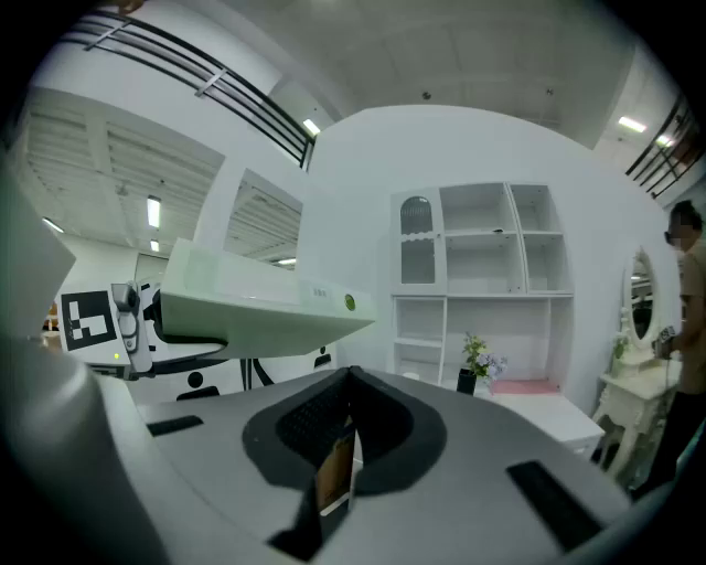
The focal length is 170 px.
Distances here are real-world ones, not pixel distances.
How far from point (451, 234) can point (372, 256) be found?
591 millimetres

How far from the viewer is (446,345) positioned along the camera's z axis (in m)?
0.912

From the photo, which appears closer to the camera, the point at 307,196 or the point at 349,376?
the point at 349,376

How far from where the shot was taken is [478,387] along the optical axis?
2.134 feet

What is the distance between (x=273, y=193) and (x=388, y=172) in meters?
1.182

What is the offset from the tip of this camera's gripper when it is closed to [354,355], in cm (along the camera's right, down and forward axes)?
(2.5, 49.1, 110.6)

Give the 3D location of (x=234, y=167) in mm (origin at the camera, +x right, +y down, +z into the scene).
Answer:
(-975, -971, 1042)

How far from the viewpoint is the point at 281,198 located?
5.343 feet

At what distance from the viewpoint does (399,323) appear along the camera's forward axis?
0.953 metres

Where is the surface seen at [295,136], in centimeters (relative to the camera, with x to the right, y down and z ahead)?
(-77.4, -200.7, 175.7)

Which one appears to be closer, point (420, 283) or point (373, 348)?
point (420, 283)

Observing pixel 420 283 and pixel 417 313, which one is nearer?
pixel 420 283

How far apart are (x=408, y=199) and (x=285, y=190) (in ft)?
4.269

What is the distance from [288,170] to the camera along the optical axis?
1548 millimetres

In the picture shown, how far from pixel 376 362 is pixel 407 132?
79.40 inches

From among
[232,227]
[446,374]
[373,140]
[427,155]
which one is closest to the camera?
[446,374]

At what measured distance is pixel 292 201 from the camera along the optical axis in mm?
1707

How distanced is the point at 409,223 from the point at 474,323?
70.6cm

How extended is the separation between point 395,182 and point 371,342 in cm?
126.5

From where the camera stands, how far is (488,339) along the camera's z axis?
2.607 feet

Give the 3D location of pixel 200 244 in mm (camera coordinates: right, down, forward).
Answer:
(-1043, -275, 896)

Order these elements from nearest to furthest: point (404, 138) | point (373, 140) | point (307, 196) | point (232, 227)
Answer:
point (404, 138)
point (373, 140)
point (307, 196)
point (232, 227)

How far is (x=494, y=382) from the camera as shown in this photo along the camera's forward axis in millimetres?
516

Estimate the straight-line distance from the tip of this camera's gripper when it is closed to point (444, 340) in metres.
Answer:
0.815

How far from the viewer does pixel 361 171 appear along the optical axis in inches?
55.19

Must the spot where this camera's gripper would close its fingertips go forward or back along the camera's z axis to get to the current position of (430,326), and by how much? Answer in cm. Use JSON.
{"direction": "forward", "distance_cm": 85.8}

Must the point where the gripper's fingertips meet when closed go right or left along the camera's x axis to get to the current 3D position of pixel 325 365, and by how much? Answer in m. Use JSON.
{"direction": "left", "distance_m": 0.150}
